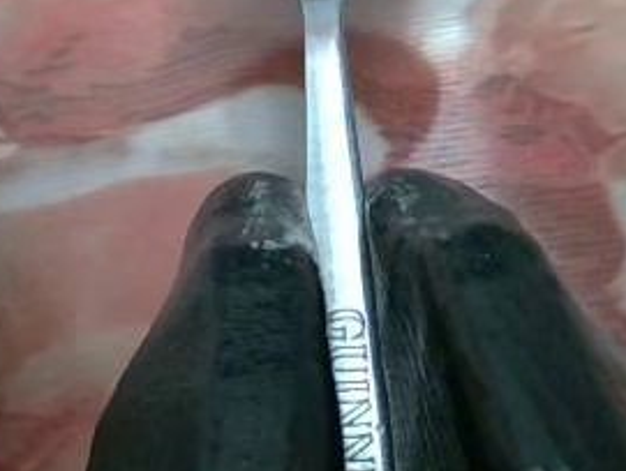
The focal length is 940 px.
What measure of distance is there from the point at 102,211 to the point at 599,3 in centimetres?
7.5

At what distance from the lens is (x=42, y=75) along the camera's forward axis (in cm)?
13.8

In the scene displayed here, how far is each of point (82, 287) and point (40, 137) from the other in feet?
0.091

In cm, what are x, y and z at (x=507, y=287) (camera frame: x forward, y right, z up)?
(6.6, 1.3, -0.4)

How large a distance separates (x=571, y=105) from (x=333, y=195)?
48 mm

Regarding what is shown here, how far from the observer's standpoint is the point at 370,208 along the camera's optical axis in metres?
0.086

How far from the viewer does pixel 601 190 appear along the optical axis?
4.66 inches

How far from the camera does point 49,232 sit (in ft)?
0.396

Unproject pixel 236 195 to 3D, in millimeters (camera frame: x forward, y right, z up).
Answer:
(90, -8, 4)

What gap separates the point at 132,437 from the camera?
0.059 metres

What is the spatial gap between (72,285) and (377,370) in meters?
0.052

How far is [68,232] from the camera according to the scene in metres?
0.121

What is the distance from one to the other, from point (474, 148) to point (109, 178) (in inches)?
1.93

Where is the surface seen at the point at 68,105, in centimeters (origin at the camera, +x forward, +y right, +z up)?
(13.3, -3.6, 1.9)

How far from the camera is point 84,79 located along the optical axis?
0.136m

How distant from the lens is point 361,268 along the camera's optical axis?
8.4 centimetres

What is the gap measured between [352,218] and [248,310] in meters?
0.027

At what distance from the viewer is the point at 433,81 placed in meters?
0.129
